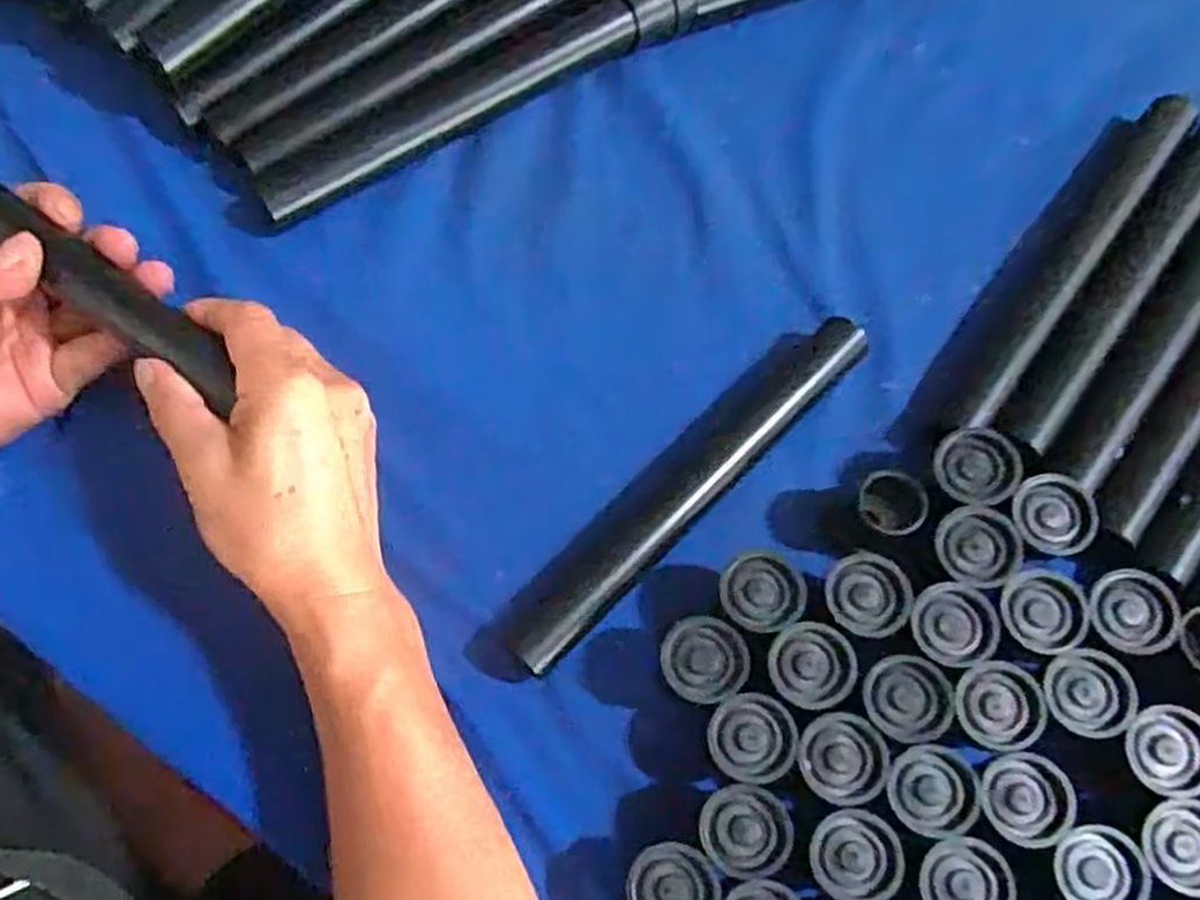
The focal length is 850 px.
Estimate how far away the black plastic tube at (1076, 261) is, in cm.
40.7
